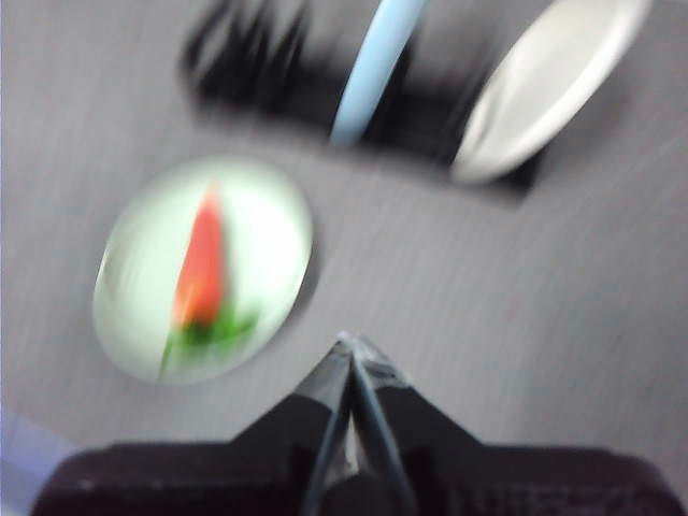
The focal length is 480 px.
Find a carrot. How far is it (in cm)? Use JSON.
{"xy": [199, 292], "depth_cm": 42.8}
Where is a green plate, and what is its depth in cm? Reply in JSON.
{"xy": [266, 217], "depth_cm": 51.7}
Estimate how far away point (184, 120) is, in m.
0.598
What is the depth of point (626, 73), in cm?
59.9
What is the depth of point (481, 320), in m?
0.444
